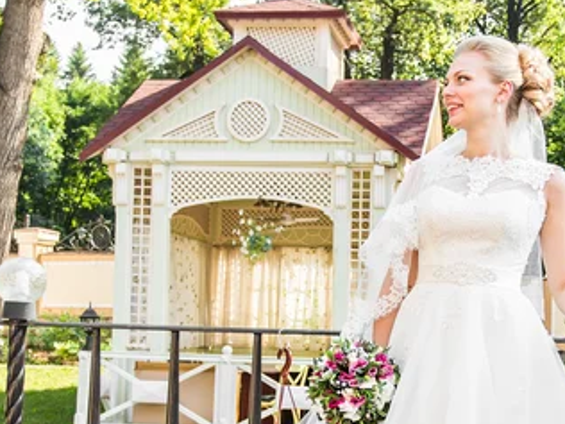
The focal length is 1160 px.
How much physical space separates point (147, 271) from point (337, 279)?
200cm

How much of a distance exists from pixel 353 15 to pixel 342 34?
8.76m

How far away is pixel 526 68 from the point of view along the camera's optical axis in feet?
11.4

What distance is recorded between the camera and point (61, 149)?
31961mm

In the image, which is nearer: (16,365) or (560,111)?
(16,365)

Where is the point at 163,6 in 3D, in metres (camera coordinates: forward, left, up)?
(16.03, 1.64, 2.84)

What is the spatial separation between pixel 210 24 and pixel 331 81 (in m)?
3.28

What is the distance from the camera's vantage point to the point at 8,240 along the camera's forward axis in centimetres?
1563

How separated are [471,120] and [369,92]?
10671 millimetres

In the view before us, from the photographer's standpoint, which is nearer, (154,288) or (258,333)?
(258,333)

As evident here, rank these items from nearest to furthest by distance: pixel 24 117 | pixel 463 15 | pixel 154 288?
pixel 154 288 < pixel 24 117 < pixel 463 15

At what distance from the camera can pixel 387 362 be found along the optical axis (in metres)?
3.16

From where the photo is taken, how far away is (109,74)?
36470 mm

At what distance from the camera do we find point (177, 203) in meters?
12.1

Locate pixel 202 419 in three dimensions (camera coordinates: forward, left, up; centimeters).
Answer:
(1116, 77, -200)

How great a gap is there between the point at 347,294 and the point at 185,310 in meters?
2.21

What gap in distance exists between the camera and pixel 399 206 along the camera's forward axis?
3.48 meters

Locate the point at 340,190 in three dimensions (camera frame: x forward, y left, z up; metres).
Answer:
(11.89, -0.60, 0.22)

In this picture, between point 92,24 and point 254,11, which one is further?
point 92,24

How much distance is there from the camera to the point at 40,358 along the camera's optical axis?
15769 mm

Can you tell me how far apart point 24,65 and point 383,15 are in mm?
9371

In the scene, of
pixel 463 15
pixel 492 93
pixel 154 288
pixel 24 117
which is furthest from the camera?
pixel 463 15

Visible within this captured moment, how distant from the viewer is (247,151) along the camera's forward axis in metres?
12.0
